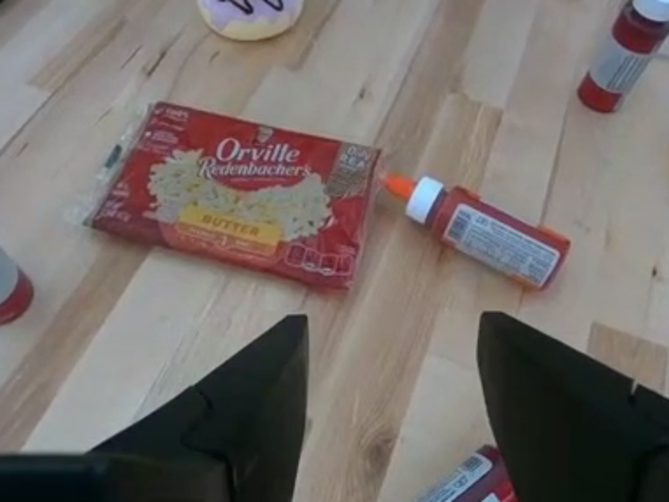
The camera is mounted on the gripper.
Between pixel (388, 164) and pixel (55, 327), which is nearer the lens? Format: JSON

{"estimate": "pixel (55, 327)"}

For this image, determine the depth of pixel (106, 422). In metres, please. Format: JSON

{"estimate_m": 0.298}

Say how far pixel (388, 164) is from pixel (448, 35). In metres, please. Format: JSON

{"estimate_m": 0.146}

how far away is pixel (401, 62) from the camera in this shot
In metres, please. Format: JSON

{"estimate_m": 0.441}

camera-to-pixel (448, 35) minus camera-to-pixel (583, 418) in metres? Format: JSON

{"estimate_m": 0.392}

